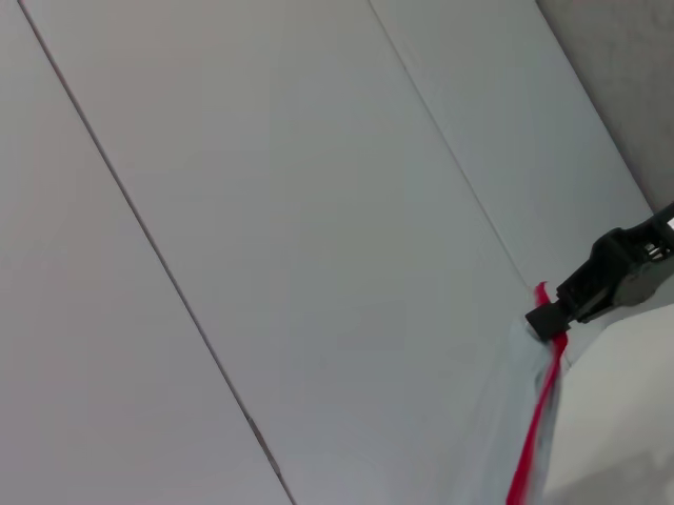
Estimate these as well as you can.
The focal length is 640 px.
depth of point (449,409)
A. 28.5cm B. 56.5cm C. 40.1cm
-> B
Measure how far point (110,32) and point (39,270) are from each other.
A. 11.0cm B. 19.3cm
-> B
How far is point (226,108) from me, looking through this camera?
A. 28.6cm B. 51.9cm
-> B
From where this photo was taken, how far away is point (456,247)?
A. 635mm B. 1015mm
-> A
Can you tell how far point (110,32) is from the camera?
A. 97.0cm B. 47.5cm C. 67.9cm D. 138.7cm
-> B
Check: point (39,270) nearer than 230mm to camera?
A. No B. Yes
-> A
